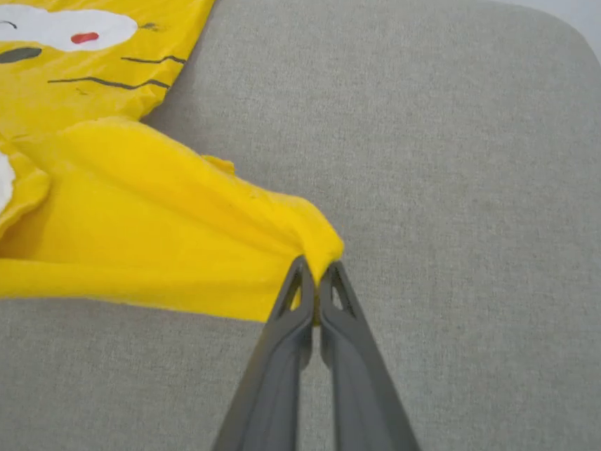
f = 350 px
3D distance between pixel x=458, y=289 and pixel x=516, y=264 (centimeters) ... 4.6
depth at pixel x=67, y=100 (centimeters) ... 24.3
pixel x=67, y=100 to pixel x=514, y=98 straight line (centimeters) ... 34.8
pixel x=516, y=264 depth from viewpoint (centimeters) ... 22.5
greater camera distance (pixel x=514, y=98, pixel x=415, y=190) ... pixel x=514, y=98
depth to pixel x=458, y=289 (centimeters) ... 21.8
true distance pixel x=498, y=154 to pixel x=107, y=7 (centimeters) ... 36.5
